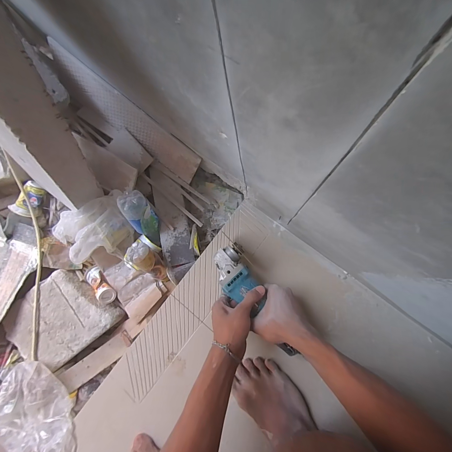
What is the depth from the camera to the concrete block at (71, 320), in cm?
59.8
